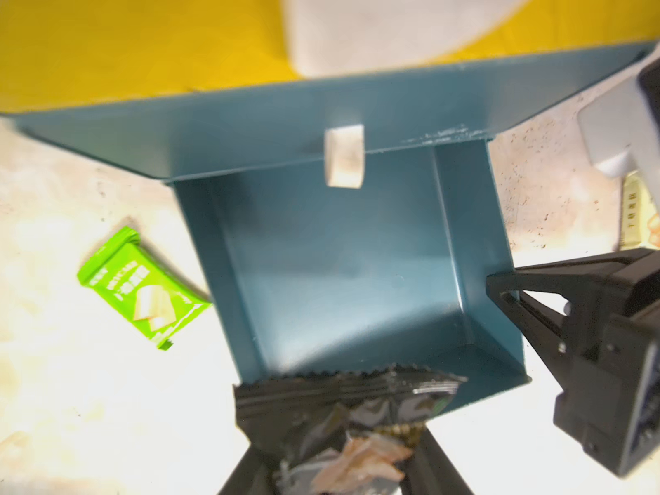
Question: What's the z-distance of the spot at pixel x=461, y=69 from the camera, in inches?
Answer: 2.7in

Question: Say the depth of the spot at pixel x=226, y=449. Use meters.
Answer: 0.231m

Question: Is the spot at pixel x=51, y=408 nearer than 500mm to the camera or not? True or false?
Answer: true

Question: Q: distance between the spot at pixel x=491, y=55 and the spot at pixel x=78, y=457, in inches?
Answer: 13.8in

